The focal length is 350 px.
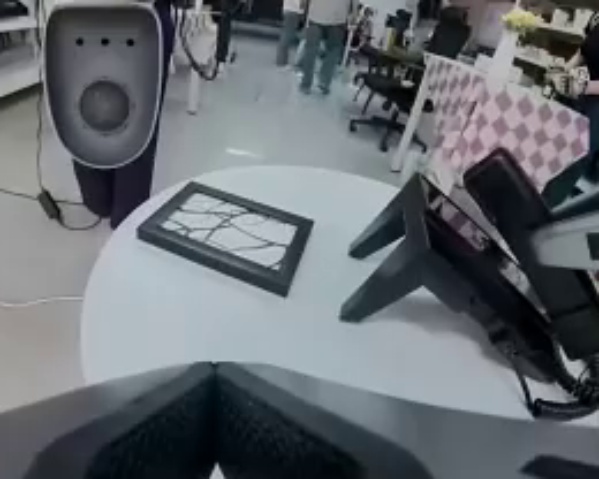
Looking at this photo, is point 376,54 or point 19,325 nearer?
point 19,325

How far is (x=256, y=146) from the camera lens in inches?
84.90

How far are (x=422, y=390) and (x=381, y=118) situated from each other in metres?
2.929

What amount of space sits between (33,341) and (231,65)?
4130 mm

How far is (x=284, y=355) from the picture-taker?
0.844 ft

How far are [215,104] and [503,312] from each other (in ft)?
9.119

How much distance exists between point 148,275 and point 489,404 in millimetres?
297

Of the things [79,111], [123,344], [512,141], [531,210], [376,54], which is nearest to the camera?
[123,344]

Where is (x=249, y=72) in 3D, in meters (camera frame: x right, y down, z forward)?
(-0.536, -2.024, 3.888)

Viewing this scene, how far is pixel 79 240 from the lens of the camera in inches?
44.17

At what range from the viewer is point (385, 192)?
51.2 centimetres

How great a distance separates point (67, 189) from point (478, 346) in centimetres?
159.4

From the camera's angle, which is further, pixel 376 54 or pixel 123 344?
pixel 376 54

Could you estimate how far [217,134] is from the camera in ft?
7.055

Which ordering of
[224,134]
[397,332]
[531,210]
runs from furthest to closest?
1. [224,134]
2. [397,332]
3. [531,210]

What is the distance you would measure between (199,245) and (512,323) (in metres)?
0.266

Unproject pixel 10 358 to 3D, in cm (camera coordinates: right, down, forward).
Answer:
(-75.4, 35.3, 71.7)

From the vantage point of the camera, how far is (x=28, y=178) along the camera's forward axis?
1288mm

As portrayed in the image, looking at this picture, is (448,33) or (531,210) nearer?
(531,210)

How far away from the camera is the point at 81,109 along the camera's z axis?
790 millimetres

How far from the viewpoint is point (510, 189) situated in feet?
0.864

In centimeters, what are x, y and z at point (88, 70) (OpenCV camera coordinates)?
(-55.8, -46.4, 75.4)

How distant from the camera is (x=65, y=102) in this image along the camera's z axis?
75.2 cm
